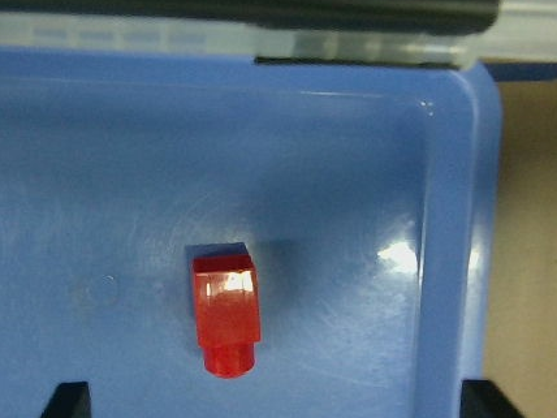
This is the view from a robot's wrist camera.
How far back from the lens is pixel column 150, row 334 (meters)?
0.307 meters.

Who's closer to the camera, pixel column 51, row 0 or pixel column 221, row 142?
Pixel column 51, row 0.

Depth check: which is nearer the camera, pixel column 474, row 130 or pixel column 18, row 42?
Pixel column 18, row 42.

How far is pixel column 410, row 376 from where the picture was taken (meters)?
0.331 meters.

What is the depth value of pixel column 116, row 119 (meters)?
0.289 meters.

